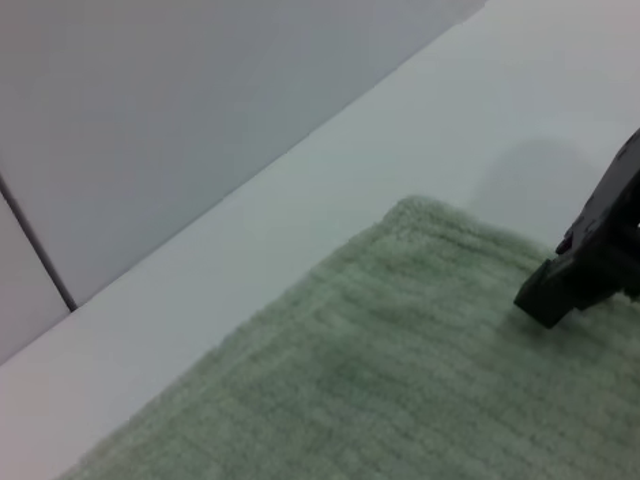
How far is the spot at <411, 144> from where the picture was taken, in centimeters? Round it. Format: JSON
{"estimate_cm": 49}
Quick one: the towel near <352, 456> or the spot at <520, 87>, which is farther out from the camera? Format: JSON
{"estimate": "spot at <520, 87>"}
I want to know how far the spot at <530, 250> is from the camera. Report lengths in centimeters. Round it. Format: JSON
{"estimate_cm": 39}
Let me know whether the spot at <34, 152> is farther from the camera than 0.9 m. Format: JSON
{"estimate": false}
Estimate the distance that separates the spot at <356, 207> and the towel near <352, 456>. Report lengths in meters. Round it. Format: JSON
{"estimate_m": 0.17}
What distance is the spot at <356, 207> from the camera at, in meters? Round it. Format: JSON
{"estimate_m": 0.45}
